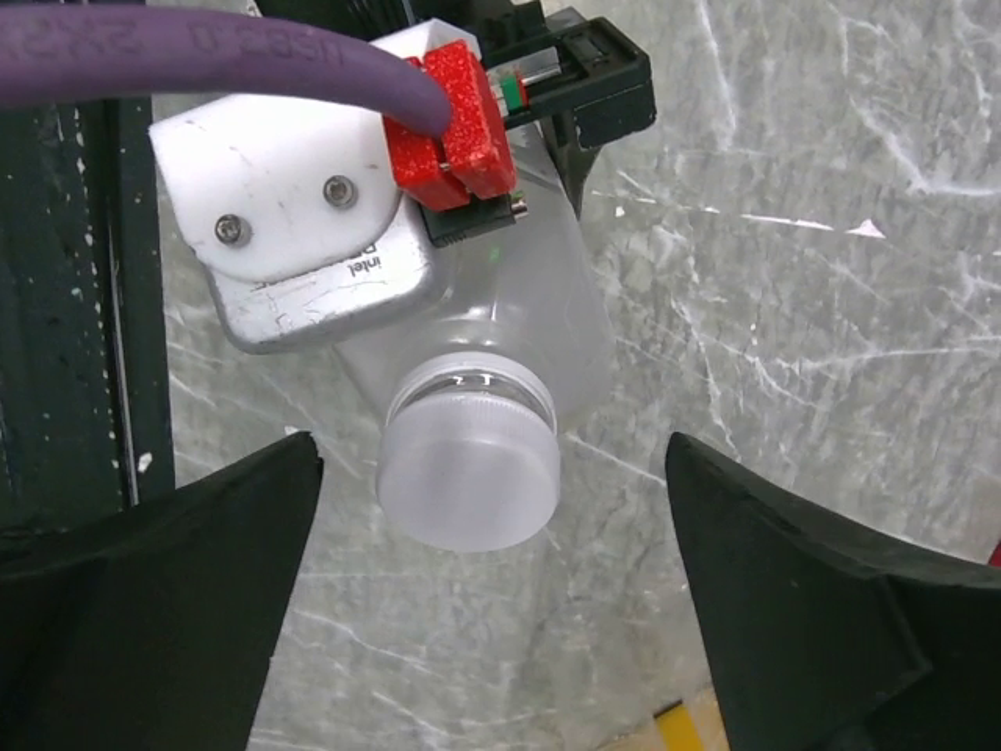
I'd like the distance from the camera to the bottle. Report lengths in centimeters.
12.8 cm
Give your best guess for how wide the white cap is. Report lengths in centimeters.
3.8 cm
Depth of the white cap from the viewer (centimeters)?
12.4 cm
